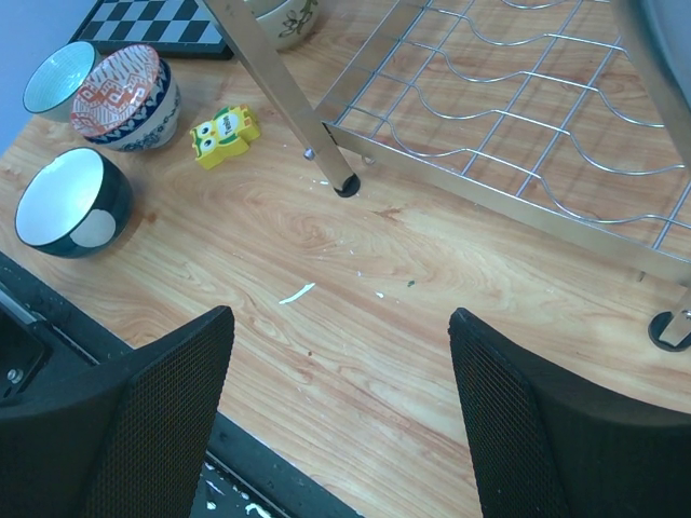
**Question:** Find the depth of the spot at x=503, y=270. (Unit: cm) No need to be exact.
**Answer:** The camera is 33 centimeters from the spot at x=503, y=270.

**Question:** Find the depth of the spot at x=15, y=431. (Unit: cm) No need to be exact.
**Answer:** The camera is 6 centimeters from the spot at x=15, y=431.

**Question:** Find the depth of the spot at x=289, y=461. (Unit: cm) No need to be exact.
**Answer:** The camera is 33 centimeters from the spot at x=289, y=461.

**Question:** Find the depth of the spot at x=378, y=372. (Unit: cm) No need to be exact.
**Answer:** The camera is 33 centimeters from the spot at x=378, y=372.

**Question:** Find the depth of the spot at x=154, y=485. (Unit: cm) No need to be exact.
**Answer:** The camera is 9 centimeters from the spot at x=154, y=485.

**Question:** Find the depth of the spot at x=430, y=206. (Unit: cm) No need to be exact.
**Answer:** The camera is 37 centimeters from the spot at x=430, y=206.

